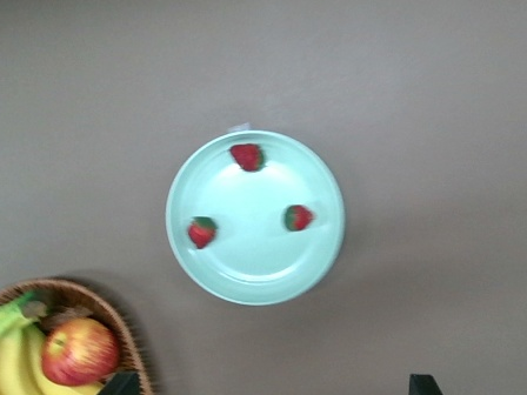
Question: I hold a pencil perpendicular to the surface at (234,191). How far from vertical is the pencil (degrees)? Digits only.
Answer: 2

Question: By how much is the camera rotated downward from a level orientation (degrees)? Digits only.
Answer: 82

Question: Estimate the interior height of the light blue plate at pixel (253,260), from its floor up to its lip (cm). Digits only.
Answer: 2.0

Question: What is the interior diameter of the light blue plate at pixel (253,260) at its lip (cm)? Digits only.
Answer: 18.9

